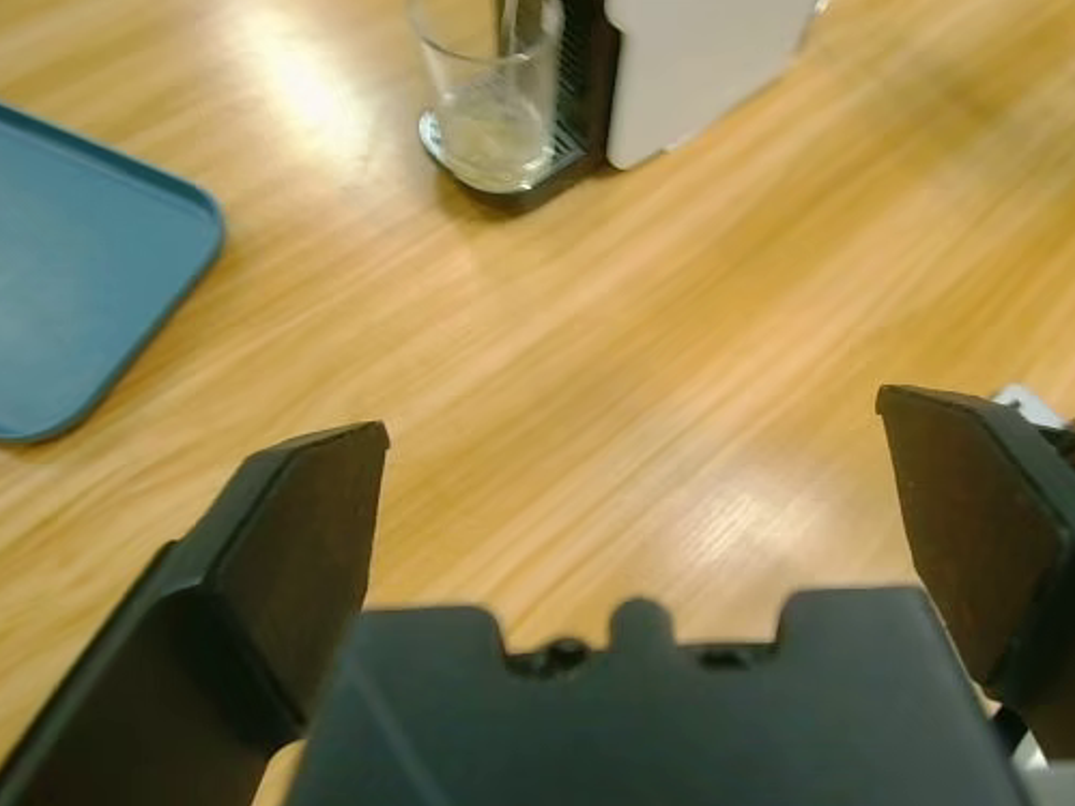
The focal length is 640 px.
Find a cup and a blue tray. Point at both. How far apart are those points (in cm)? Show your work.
Cup: pixel (486, 20), depth: about 34.0 cm
Blue tray: pixel (61, 246), depth: about 34.7 cm
Difference across the image: about 26.5 cm
Depth difference = 34.7 - 34.0 = 0.7 cm
Straight-line distance = sqrt(difference across the image^2 + depth difference^2) = sqrt(26.5^2 + 0.7^2) = 26.5 cm
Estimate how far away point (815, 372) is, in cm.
39.3
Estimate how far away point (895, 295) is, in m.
0.42
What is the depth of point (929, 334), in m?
0.42
